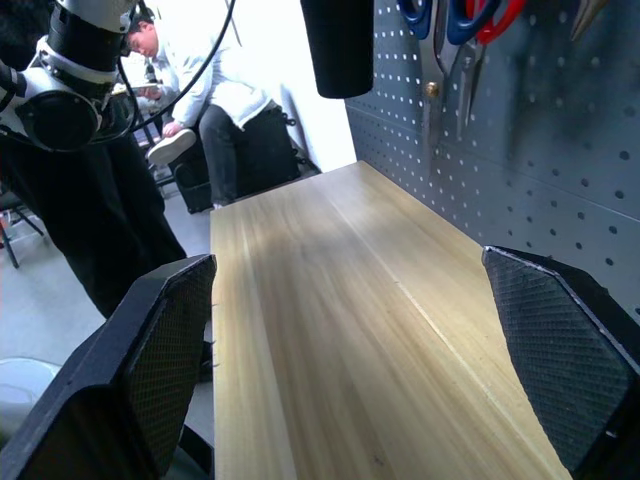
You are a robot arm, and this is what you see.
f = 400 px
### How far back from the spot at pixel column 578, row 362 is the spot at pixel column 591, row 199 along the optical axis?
20.1 cm.

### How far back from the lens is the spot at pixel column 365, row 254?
45.8 cm.

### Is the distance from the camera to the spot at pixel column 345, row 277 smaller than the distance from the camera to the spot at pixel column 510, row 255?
No.

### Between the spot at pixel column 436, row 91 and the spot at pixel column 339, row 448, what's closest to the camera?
The spot at pixel column 339, row 448.

